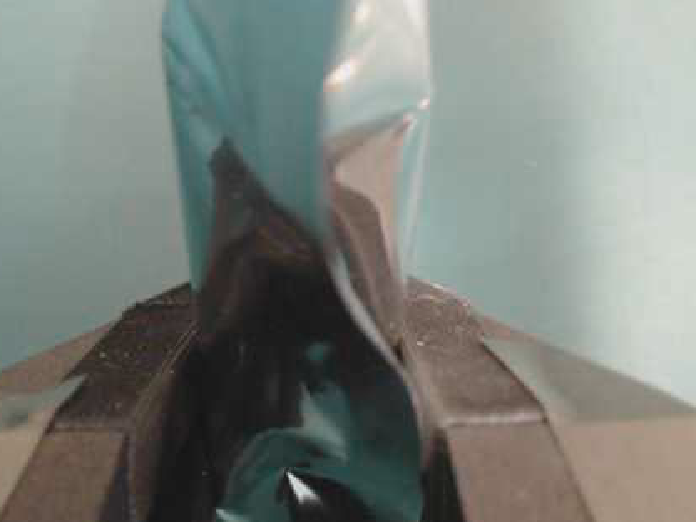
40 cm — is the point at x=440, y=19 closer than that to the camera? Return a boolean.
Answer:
True
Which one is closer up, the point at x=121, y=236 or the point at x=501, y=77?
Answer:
In this photo, of the point at x=121, y=236 and the point at x=501, y=77, the one closer to the camera is the point at x=121, y=236.
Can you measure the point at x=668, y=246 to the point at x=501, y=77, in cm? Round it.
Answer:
The point at x=668, y=246 and the point at x=501, y=77 are 4 cm apart.
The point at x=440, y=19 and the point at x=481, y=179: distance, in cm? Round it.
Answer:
The straight-line distance between the point at x=440, y=19 and the point at x=481, y=179 is 4 cm.
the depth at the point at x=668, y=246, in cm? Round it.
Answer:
The point at x=668, y=246 sits 17 cm from the camera.
